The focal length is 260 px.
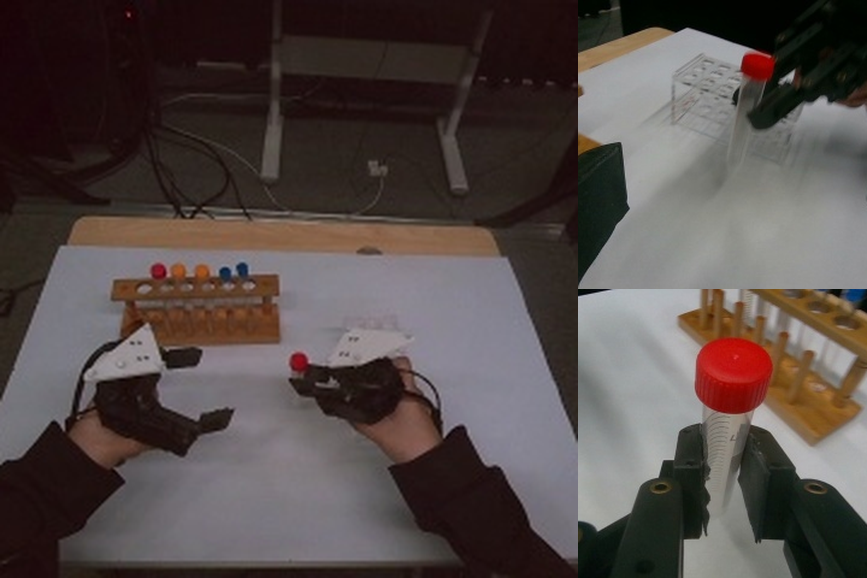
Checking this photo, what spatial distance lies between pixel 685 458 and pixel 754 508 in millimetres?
29

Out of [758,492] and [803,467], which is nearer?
[758,492]

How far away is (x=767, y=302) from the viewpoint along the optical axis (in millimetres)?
273

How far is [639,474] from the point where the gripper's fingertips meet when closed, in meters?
0.13

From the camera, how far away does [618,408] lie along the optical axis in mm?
256

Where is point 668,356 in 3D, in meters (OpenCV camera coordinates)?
(-0.065, -0.093, 0.312)

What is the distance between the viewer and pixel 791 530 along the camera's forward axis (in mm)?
78

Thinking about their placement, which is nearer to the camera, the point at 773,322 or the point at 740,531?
the point at 740,531

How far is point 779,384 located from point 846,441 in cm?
8.3

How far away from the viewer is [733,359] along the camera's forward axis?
57mm

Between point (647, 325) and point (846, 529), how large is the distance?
36.0 centimetres

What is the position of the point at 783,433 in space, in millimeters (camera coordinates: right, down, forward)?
(58, -1, 258)

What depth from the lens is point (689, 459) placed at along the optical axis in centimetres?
7.8

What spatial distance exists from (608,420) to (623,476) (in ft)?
0.21

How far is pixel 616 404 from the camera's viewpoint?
0.852 ft

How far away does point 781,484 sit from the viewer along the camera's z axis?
0.08m

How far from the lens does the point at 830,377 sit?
0.32m

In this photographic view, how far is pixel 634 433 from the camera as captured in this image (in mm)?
239

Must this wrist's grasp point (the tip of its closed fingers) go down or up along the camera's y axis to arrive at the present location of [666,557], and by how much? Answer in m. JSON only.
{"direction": "down", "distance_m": 0.017}

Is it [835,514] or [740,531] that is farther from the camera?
[740,531]

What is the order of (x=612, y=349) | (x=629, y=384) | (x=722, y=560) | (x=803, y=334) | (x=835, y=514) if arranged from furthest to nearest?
(x=803, y=334) > (x=612, y=349) > (x=629, y=384) > (x=722, y=560) > (x=835, y=514)

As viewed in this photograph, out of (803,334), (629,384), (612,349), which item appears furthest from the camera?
(803,334)

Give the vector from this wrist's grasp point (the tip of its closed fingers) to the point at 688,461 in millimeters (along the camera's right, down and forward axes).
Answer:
(-8, 2, -36)

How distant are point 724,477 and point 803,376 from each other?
165 mm

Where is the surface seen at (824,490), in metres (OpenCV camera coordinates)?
(0.027, 0.015, 0.073)

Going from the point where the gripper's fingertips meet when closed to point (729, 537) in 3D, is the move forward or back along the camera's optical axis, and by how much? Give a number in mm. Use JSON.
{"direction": "forward", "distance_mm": 80}

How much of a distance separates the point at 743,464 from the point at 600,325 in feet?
1.11
